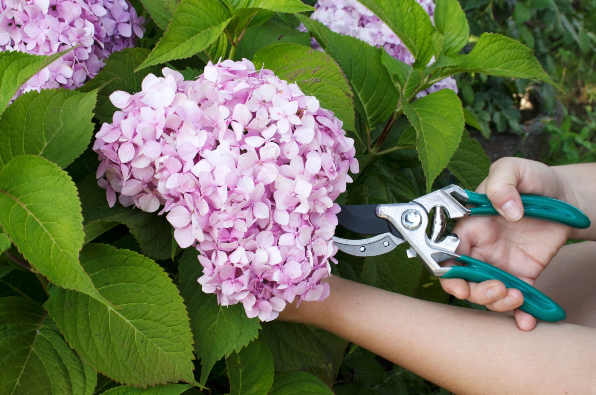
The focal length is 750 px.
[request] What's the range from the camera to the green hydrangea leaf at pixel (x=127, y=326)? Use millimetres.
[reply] 523
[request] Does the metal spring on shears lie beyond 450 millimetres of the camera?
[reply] Yep
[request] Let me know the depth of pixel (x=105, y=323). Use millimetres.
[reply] 527
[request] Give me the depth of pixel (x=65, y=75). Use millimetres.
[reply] 581
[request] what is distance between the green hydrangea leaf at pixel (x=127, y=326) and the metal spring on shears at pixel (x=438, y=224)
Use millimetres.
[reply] 266
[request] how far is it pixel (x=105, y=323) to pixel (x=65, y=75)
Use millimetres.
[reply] 197
